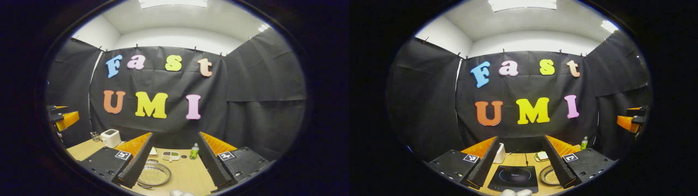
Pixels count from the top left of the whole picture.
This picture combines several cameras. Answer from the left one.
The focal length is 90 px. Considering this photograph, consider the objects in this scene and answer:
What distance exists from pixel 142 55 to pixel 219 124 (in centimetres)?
137.8

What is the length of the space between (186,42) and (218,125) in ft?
4.59

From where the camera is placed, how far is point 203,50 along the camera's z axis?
1.05 meters

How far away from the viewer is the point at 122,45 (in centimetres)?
96.6

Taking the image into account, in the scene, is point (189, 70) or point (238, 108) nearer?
point (238, 108)

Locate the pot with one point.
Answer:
[154, 175]

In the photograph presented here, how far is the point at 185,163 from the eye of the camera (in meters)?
0.55

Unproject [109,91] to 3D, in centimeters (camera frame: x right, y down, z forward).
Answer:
(-78.7, -11.5, 83.5)

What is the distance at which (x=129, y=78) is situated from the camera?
0.92 metres

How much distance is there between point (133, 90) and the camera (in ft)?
3.00

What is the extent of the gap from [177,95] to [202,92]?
288mm

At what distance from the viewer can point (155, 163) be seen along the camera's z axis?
1.609ft

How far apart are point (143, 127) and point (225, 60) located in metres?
1.45

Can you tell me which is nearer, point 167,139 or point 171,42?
point 167,139

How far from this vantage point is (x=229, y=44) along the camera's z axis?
42.84 inches

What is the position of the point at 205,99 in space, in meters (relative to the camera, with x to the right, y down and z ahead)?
(0.338, -0.007, 0.945)

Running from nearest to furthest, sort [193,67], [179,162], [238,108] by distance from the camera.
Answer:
[179,162] < [238,108] < [193,67]

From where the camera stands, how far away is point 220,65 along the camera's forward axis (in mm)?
974
